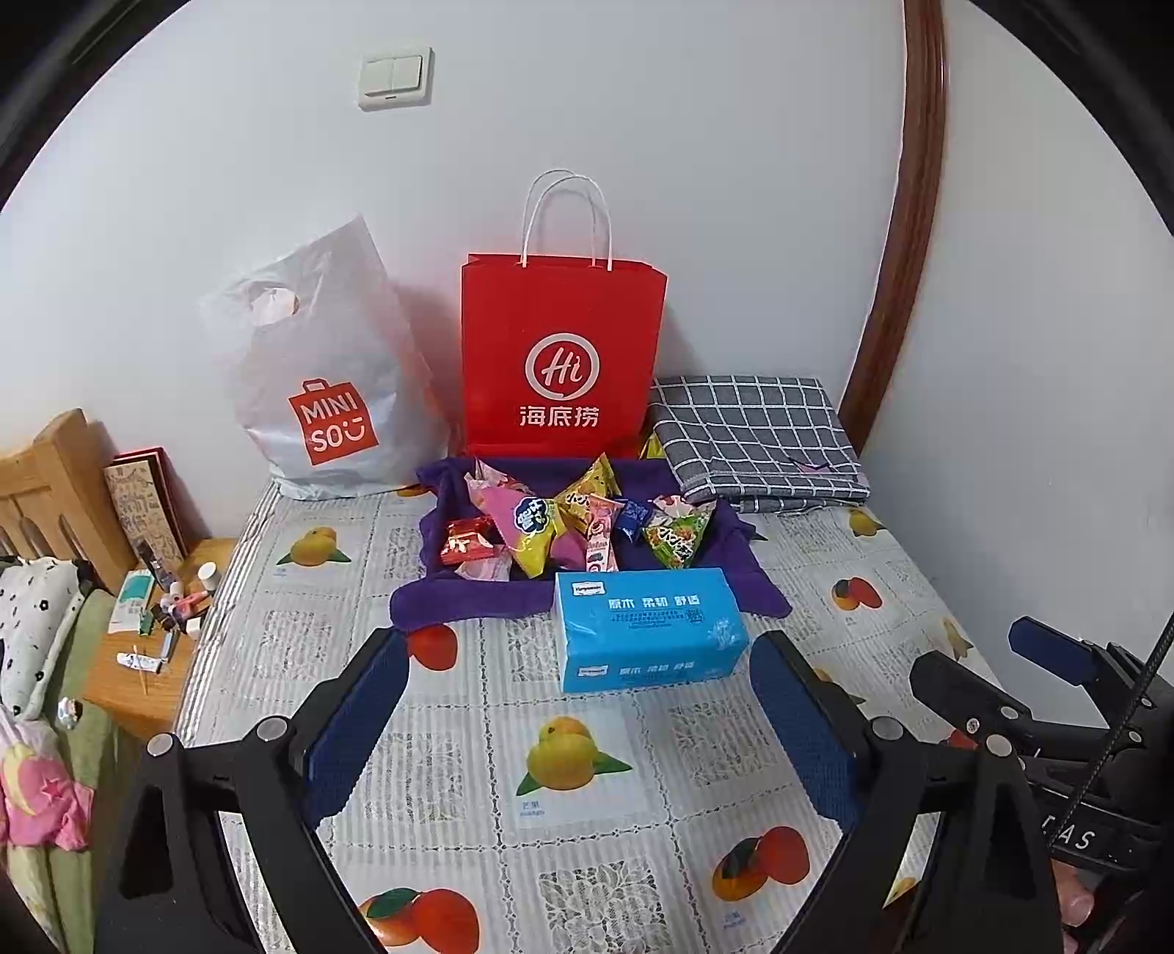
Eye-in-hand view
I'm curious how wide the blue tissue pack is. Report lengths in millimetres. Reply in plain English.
Width-wise, the blue tissue pack comes in at 99 mm.
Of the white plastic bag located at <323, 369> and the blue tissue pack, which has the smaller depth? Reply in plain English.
In the depth comparison of the white plastic bag located at <323, 369> and the blue tissue pack, the closer one is the blue tissue pack.
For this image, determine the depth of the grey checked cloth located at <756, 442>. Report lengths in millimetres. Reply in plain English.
The camera sees the grey checked cloth located at <756, 442> at a depth of 610 mm.
